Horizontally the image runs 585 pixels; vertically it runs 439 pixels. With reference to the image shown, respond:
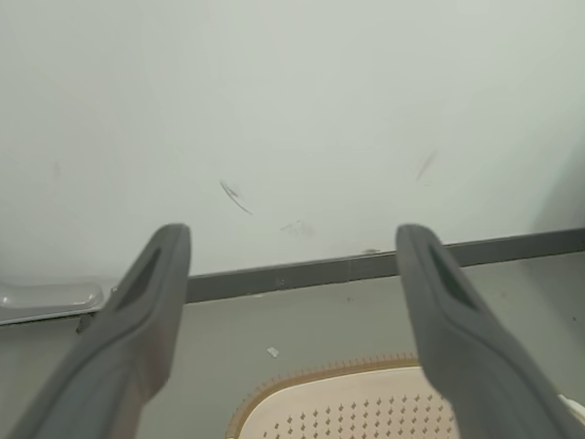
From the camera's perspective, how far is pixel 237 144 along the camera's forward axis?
631 mm

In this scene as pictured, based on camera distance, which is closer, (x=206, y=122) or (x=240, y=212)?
(x=206, y=122)

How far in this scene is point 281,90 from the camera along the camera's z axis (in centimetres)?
59.5

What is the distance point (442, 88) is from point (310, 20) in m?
0.19

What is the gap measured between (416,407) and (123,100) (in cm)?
44.1

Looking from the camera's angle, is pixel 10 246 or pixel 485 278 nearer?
pixel 10 246

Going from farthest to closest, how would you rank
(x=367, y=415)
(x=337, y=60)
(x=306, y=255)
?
(x=306, y=255), (x=337, y=60), (x=367, y=415)

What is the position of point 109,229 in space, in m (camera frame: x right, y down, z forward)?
(-0.236, 0.013, 0.682)

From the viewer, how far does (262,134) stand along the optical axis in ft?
2.06

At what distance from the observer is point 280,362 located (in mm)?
680

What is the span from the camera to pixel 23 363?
689mm

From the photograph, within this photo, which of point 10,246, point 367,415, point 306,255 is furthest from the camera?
point 306,255

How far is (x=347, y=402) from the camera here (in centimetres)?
49.6

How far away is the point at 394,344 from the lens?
696mm

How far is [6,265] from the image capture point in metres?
0.69

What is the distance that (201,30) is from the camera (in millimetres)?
541

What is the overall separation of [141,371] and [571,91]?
70.0cm

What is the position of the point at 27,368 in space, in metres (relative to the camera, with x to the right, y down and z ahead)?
(-0.336, 0.188, 0.683)

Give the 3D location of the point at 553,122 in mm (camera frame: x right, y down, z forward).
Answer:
(343, -127, 669)

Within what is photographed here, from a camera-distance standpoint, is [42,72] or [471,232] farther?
[471,232]

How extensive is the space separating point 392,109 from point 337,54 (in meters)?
0.10

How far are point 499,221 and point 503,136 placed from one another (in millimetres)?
149

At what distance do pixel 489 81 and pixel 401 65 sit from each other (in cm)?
11.8
